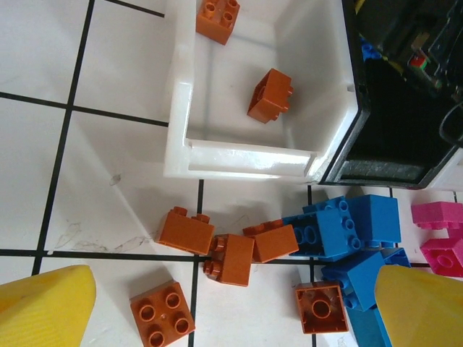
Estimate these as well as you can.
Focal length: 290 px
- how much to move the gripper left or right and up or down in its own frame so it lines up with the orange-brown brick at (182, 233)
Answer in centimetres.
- 3.1 centimetres left; 3.9 centimetres down.
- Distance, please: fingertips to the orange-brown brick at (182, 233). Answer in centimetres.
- 9.0 centimetres.
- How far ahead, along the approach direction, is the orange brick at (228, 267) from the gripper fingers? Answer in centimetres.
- 6.9 centimetres.
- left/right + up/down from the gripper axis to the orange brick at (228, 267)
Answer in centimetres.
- 0.3 centimetres left; 6.2 centimetres down.
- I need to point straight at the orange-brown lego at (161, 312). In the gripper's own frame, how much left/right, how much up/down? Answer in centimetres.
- 4.3 centimetres left; 7.9 centimetres down.
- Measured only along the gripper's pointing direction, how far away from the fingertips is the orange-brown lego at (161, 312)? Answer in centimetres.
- 4.9 centimetres.
